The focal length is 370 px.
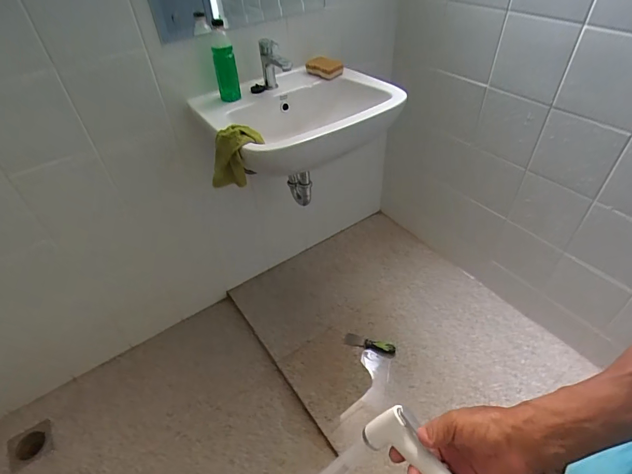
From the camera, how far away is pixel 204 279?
148.5 cm

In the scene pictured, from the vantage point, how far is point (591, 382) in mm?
371

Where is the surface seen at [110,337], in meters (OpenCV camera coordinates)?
(-0.756, 0.370, 1.367)

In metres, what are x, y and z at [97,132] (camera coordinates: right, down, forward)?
(-0.557, -0.266, 0.948)

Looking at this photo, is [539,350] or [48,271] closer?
[48,271]

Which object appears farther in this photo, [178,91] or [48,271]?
[48,271]

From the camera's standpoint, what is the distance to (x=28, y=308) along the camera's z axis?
45.33 inches

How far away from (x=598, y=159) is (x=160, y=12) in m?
1.15

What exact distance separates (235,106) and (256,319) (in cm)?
79.4

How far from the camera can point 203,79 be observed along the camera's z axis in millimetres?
945

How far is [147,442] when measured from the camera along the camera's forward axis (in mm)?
1163

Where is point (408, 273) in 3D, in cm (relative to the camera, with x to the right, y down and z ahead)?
(38.8, 15.3, 155.5)

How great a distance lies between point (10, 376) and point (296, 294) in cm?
97.6

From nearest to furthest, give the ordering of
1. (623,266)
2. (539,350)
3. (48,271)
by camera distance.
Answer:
1. (623,266)
2. (48,271)
3. (539,350)

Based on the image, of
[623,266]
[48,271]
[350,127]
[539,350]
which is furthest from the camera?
[539,350]

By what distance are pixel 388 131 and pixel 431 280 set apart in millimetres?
740

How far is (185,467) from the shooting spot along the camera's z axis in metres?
1.10

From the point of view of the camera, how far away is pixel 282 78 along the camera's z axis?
3.351ft

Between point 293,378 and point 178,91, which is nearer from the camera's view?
point 178,91

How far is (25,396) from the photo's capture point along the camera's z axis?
1234 millimetres

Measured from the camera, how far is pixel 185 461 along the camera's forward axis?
3.662 ft

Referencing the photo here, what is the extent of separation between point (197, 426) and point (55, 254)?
0.69m

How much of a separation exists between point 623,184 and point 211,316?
1385 millimetres
